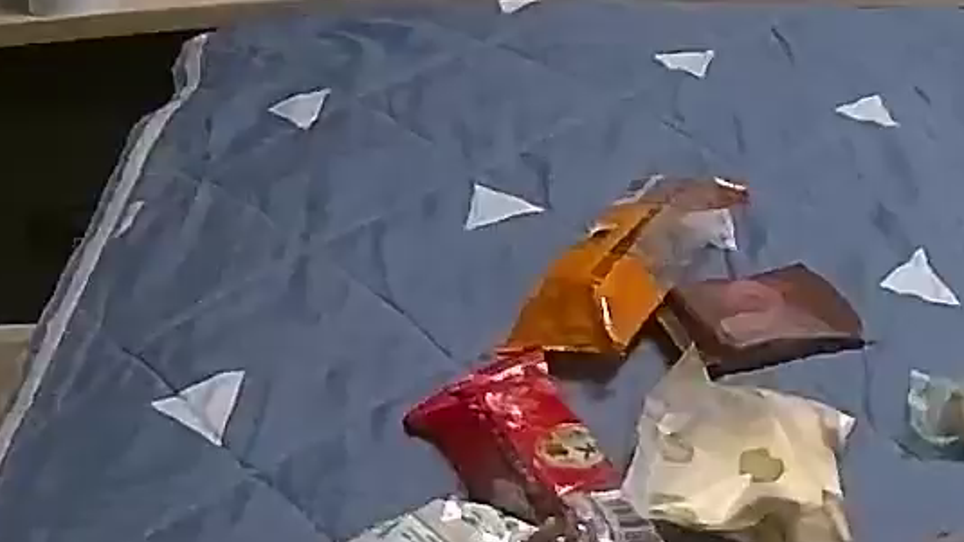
Suppose the frame gets spun around a half turn. Would the brown packet at pixel column 764, row 314 then be to the right or left of the red packet at pixel column 512, row 431? Return JSON. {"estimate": "left"}
Tallying items from right to left across the image, does the brown packet at pixel column 764, row 314 get tallied before the red packet at pixel column 512, row 431? Return JSON. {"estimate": "yes"}
To blur out the pale yellow pouch for privacy, which half of the image can stay sharp, left or right? Return JSON. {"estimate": "left"}
Which side edge of the image is the pale yellow pouch close to, left or right? Return JSON. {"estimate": "right"}
